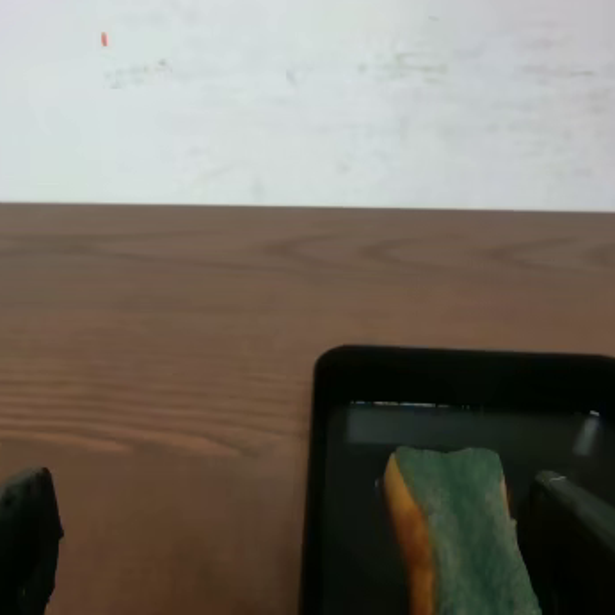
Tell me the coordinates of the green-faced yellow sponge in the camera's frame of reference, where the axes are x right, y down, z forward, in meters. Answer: (0.070, 0.087, 0.257)
